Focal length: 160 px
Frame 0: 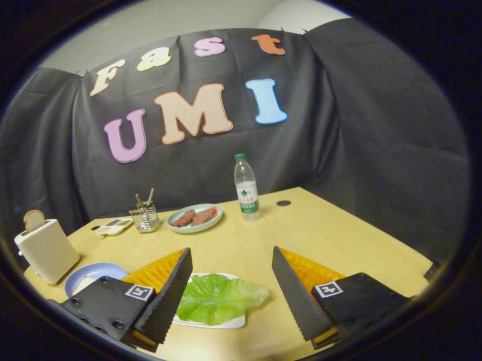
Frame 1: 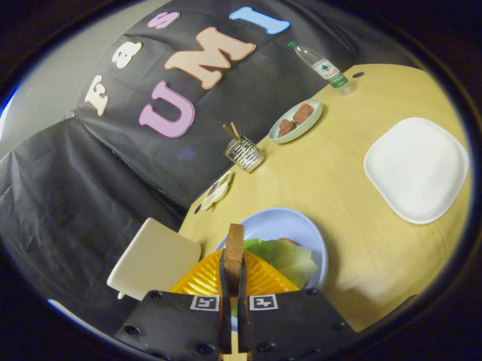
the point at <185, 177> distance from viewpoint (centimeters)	97.2
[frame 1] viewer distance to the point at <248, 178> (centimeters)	49.6
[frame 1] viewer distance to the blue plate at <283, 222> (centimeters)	23.0
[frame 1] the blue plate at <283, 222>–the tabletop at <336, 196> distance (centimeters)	9.0
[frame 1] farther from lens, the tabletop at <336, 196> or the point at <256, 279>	tabletop at <336, 196>
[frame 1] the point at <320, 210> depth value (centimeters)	21.0
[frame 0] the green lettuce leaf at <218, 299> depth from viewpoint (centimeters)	18.3
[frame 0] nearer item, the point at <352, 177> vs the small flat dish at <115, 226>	small flat dish at <115, 226>
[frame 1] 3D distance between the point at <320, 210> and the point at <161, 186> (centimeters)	97.5
